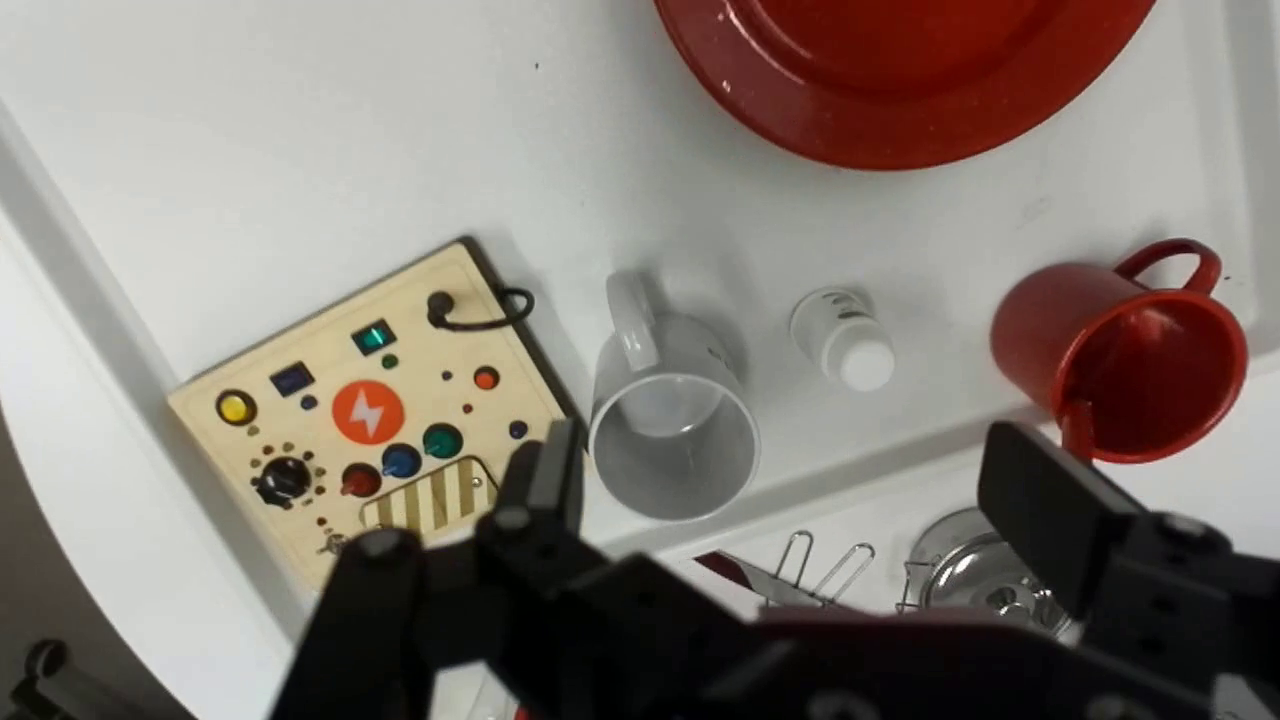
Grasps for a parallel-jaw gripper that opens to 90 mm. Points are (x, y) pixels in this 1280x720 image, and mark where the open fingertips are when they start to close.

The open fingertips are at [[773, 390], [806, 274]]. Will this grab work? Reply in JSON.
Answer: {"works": false, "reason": "misses"}

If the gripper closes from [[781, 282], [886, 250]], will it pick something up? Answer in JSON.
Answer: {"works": false, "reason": "misses"}

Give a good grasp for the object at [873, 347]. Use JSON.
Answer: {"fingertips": [[799, 375], [889, 302]]}

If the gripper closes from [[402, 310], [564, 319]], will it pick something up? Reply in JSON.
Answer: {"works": true}

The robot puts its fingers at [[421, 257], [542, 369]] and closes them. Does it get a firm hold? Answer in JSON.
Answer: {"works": false, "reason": "slips"}

